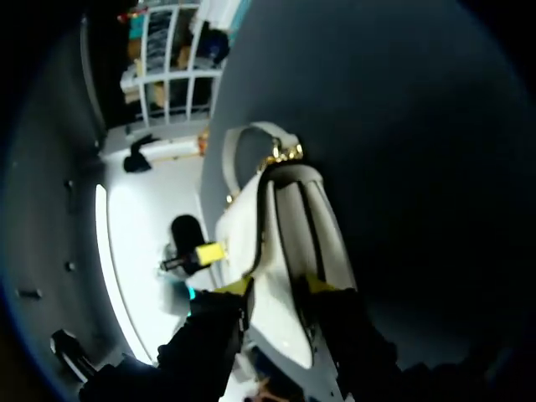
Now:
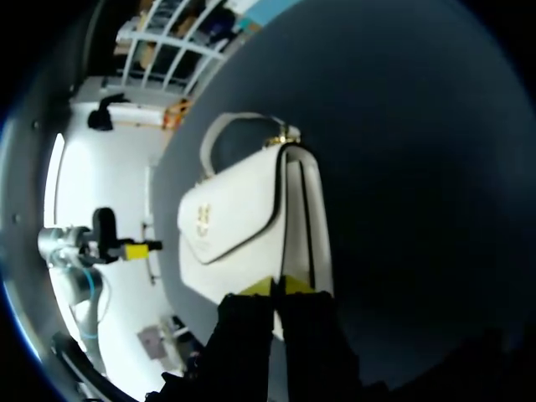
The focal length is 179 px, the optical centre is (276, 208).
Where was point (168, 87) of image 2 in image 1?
[193, 116]
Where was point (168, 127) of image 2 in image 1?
[205, 152]
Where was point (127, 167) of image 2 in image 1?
[176, 198]
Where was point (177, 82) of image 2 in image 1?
[200, 109]
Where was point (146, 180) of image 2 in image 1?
[198, 206]
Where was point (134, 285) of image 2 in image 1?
hidden
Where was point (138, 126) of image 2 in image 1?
[176, 159]
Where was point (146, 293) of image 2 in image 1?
hidden
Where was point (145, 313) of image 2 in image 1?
hidden
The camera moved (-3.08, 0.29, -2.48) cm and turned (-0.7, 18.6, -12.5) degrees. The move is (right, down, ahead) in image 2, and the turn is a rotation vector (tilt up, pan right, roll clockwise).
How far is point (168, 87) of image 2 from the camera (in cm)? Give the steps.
Match in image 1: (193, 116)
Lens distortion: too large to triangulate
Estimated depth ≈ 250.8 cm
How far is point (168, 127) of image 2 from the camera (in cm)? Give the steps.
Match in image 1: (205, 152)
Lens distortion: too large to triangulate
Estimated depth ≈ 259.4 cm
